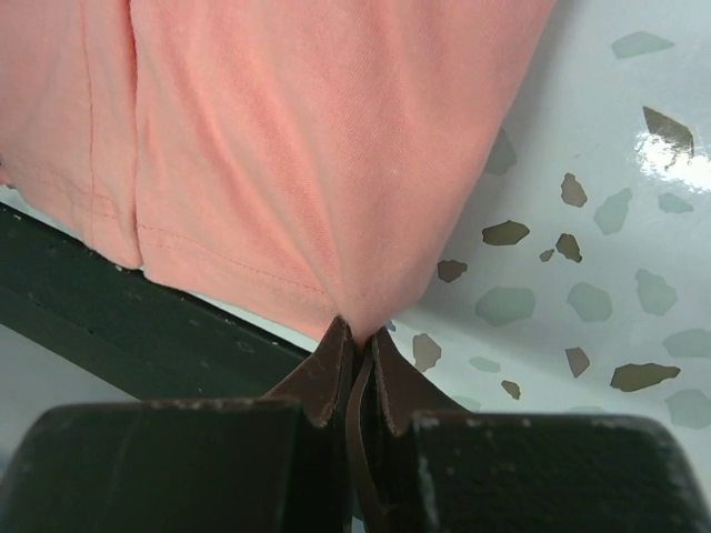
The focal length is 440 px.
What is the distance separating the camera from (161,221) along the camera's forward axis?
164 millimetres

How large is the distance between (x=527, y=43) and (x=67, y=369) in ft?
1.121

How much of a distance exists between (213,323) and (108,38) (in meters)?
0.126

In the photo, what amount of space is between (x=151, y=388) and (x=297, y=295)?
0.169m

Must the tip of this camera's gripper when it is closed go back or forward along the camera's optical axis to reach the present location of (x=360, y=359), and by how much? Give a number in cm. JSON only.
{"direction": "back", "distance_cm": 4.2}

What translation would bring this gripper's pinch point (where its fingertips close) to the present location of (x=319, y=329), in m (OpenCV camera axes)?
(-0.015, 0.003, 0.012)

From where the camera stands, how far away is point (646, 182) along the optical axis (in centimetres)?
11.2

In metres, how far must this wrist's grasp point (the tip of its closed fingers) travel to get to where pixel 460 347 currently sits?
0.043

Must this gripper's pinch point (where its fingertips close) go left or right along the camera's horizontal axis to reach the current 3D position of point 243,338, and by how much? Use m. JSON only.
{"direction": "left", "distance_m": 0.057}

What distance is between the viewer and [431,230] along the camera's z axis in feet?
0.429

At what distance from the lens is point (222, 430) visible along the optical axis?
0.032 metres

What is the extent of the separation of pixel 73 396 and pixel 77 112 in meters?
0.251

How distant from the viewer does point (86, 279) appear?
233 millimetres

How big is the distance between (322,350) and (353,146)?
5.4cm

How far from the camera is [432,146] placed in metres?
0.116

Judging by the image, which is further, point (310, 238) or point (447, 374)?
point (447, 374)

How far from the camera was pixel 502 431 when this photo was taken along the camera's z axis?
32 mm

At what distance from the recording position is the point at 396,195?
0.398ft

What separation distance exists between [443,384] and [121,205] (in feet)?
0.482

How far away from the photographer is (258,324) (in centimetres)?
20.5

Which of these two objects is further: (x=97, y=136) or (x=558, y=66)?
(x=97, y=136)

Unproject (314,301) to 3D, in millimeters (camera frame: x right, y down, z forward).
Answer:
(-17, 10, 154)

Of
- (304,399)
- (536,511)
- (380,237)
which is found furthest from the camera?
(380,237)

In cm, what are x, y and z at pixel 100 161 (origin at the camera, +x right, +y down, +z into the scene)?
(-10.1, -4.3, 16.6)

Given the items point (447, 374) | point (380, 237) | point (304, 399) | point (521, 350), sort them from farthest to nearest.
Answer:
point (447, 374), point (521, 350), point (380, 237), point (304, 399)

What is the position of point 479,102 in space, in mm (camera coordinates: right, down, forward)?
(29, -43, 109)

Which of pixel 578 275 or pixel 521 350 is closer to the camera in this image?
pixel 578 275
